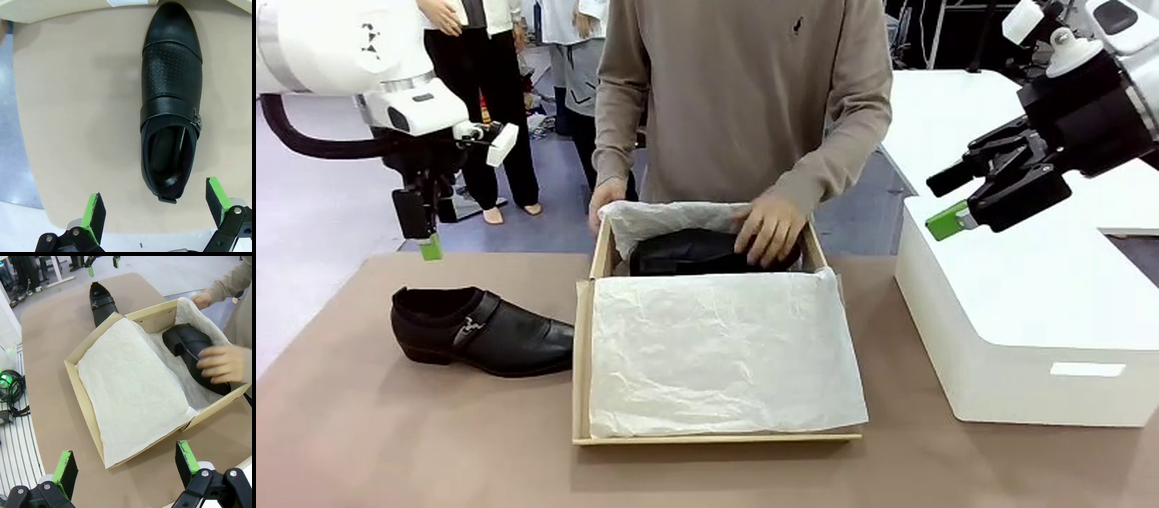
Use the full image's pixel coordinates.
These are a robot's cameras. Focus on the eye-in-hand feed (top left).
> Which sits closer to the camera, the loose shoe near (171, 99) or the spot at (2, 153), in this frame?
The loose shoe near (171, 99), by the look of it.
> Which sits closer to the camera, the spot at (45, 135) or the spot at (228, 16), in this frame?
The spot at (228, 16), by the look of it.
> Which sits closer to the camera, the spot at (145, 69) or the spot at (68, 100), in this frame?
The spot at (145, 69), by the look of it.
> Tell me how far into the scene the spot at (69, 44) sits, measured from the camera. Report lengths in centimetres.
The depth is 27.4 centimeters.
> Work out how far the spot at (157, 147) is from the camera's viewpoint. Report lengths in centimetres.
About 24.5 centimeters from the camera.
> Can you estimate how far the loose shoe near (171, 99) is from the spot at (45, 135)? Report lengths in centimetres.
Somewhere around 23.3 centimeters.
